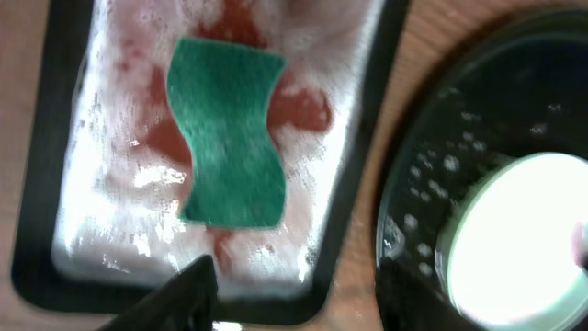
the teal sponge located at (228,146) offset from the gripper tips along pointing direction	10.2 centimetres
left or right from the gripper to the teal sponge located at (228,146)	Left
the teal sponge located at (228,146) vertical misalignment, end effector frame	Up by 0.1 centimetres
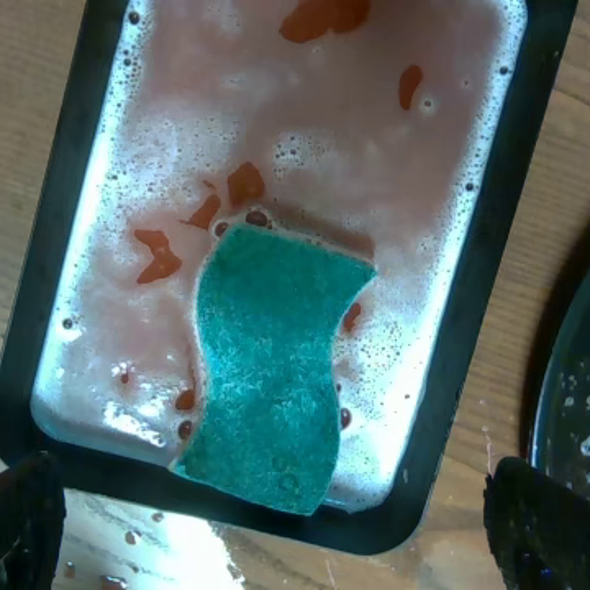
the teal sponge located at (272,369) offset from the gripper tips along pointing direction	12.1 centimetres
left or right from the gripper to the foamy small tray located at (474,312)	Right
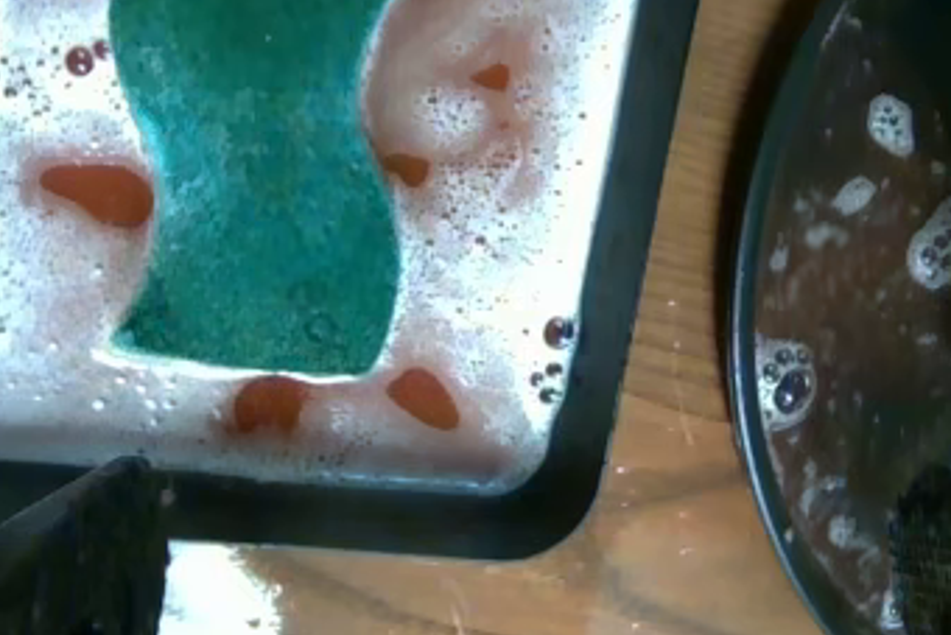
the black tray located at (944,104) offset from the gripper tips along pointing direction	22.4 centimetres
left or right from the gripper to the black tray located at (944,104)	Right
